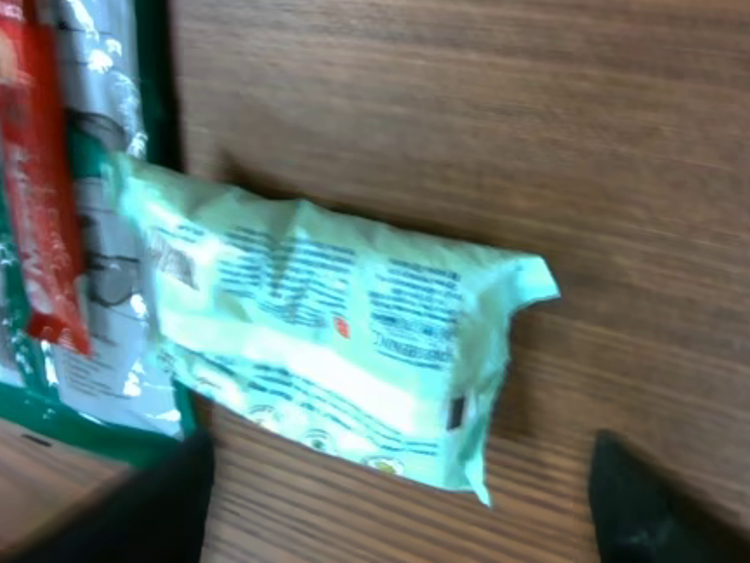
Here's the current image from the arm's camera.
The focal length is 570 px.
> Say the red packet at x=14, y=33 is blown leftward. Does it drift toward the edge or the middle of the image?
the edge
> If I slice the image with a vertical cut through the gripper, which piece, right or left, would not contain the red packet at x=14, y=33?
right
